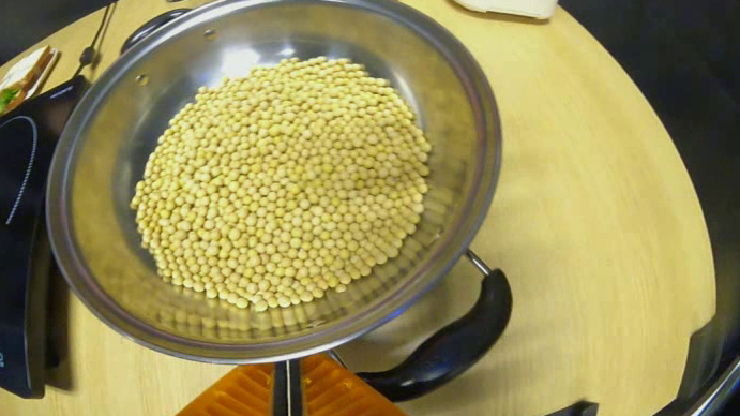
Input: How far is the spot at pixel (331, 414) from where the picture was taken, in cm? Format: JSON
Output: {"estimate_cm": 8.7}
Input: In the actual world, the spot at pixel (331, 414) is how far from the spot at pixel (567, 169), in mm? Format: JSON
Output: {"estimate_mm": 232}
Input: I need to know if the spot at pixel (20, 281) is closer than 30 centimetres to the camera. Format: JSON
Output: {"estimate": true}
